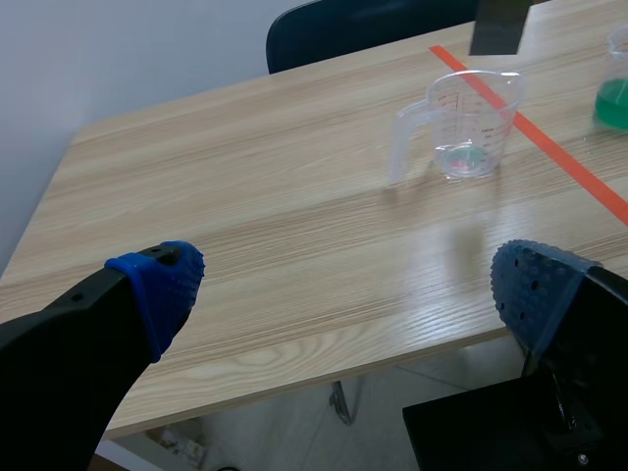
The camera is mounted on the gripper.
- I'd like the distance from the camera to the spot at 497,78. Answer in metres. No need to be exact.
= 0.40
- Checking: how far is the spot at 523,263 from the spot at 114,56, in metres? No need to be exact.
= 0.84
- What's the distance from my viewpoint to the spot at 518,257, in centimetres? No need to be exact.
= 9
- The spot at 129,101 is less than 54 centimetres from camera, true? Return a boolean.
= False
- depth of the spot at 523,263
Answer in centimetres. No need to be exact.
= 9
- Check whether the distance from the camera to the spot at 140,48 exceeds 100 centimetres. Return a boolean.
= False
